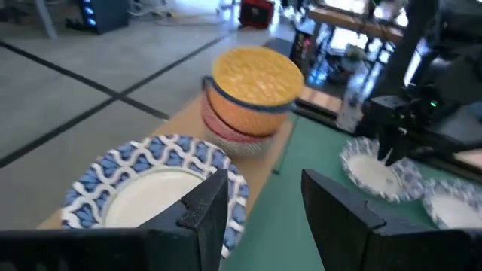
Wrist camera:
Operator: Would the bowl located at <254, 83> go between two walls 240 mm apart? Yes or no?
Robot: Yes.
Operator: Where along the depth axis is the bowl located at <254, 83>, counting from the camera, in mm?
Robot: 369 mm, roughly.
